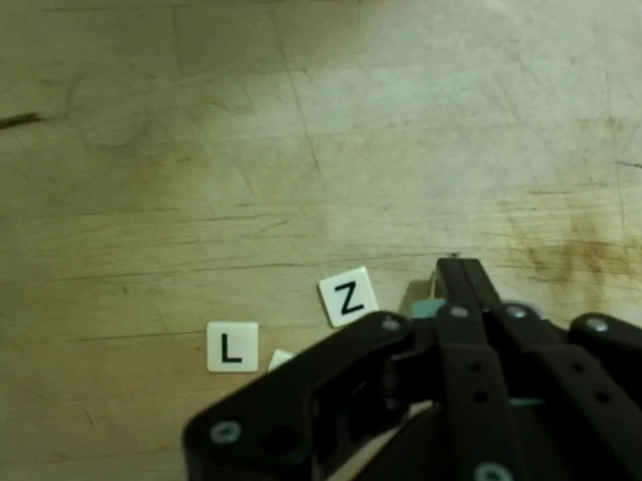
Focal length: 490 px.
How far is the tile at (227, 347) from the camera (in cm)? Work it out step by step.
True span ≈ 1.9 cm
Endpoints: (206, 347), (258, 347)
Span in the image = 258 - 206 = 52 px
Distance = focal length * true span / span in the image = 490 * 1.9 / 52 = 17.9 cm
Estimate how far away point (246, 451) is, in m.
0.08
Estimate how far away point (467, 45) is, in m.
0.18
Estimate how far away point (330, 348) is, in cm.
11.0
